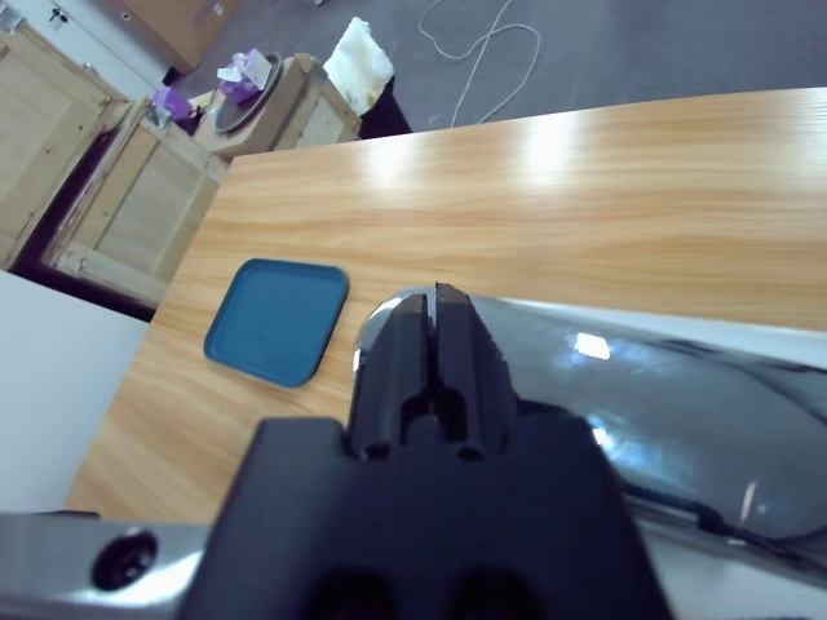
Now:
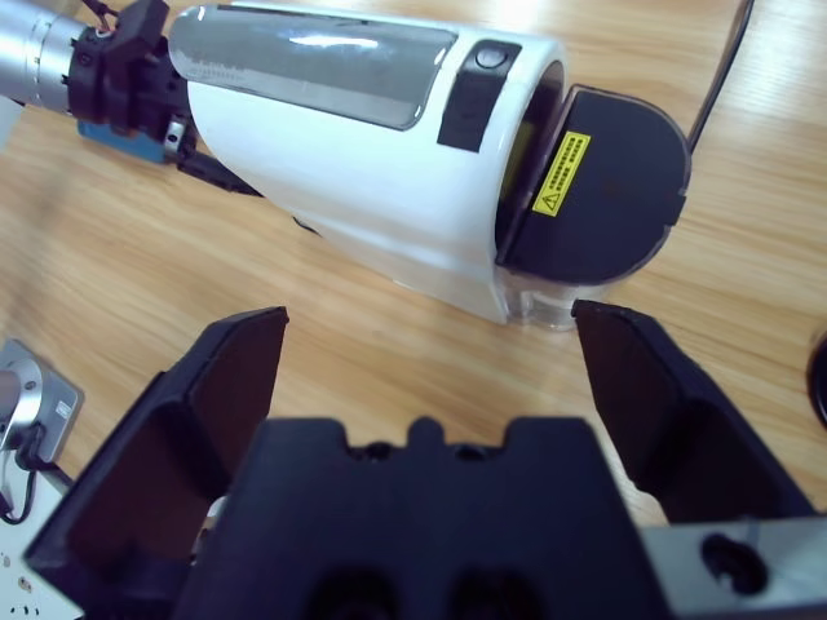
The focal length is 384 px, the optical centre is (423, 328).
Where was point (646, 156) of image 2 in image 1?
out of view
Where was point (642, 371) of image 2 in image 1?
on the gripper
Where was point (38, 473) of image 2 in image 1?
out of view
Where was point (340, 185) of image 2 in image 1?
out of view
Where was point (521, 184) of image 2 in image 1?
out of view
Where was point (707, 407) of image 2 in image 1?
on the gripper
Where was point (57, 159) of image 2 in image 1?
[182, 380]
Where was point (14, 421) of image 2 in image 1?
out of view
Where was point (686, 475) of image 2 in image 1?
on the gripper
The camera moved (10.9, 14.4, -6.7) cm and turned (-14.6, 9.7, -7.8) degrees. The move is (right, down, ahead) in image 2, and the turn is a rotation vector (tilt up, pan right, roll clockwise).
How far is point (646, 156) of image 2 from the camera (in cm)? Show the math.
In image 1: out of view, so can't triangulate
Depth ≈ 18.5 cm
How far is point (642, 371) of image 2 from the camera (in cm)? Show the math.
In image 1: it moves with the camera, so can't triangulate
Depth ≈ 8.6 cm
